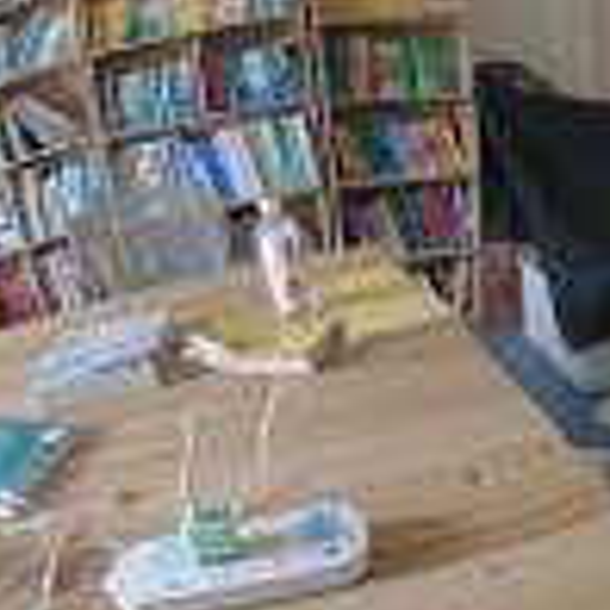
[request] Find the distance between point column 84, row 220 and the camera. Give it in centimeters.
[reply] 152.5
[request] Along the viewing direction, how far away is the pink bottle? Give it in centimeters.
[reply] 86.1
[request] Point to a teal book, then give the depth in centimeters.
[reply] column 3, row 463, 62.0 cm
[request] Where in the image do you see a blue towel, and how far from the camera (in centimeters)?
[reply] Not found
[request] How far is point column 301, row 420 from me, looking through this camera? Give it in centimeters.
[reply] 65.0
